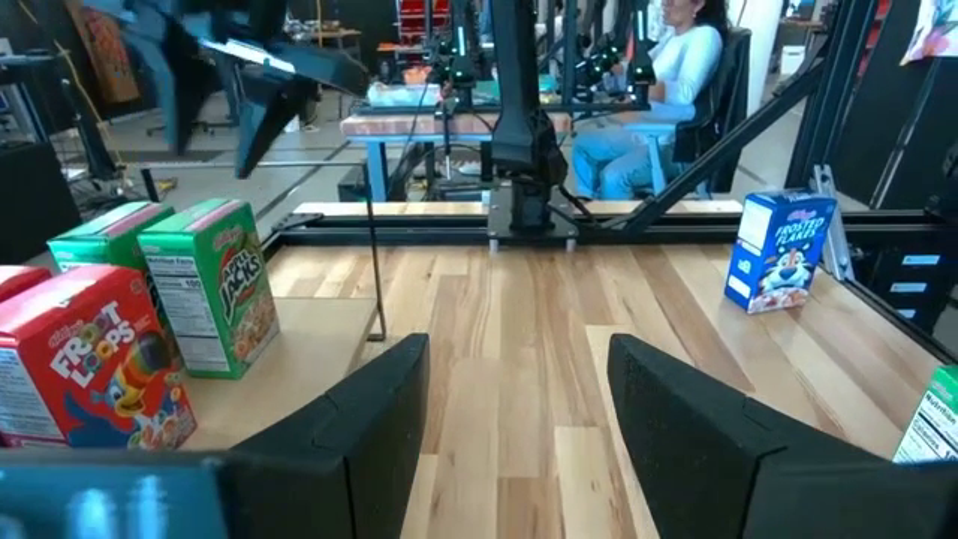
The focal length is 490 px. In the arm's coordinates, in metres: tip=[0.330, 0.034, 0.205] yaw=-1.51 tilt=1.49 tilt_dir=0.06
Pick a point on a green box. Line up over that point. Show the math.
Green box: pixel (201, 246)
Spot straight below the gripper: below the image
Offset right in the image ≈ -0.204 m
Offset up in the image ≈ 0.216 m
Image right, in the arm's axes = (cos(yaw), sin(yaw)) = (cos(-1.51), sin(-1.51)) = (0.061, -0.998)
Image up, in the arm's axes = (-sin(yaw), cos(yaw)) = (0.998, 0.061)
Move = offset right * image right + offset up * image up = -0.204 * (0.061, -0.998) + 0.216 * (0.998, 0.061) = (0.203, 0.217) m
Goal = tip + move = (0.330, 0.034) + (0.203, 0.217) = (0.533, 0.251) m
Length of the move = sqrt(0.203^2 + 0.217^2) = 0.297 m
Lined up before the move (within 0.02 m)? 0.297 >= 0.02, so no
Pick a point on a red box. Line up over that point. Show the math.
Red box: pixel (92, 382)
Spot straight below the gripper: below the image
Offset right in the image ≈ -0.218 m
Offset up in the image ≈ 0.112 m
Image right, in the arm's axes = (cos(yaw), sin(yaw)) = (cos(-1.51), sin(-1.51)) = (0.061, -0.998)
Image up, in the arm's axes = (-sin(yaw), cos(yaw)) = (0.998, 0.061)
Move = offset right * image right + offset up * image up = -0.218 * (0.061, -0.998) + 0.112 * (0.998, 0.061) = (0.098, 0.224) m
Goal = tip + move = (0.330, 0.034) + (0.098, 0.224) = (0.428, 0.258) m
Length of the move = sqrt(0.098^2 + 0.224^2) = 0.244 m
Lined up before the move (within 0.02 m)? 0.244 >= 0.02, so no
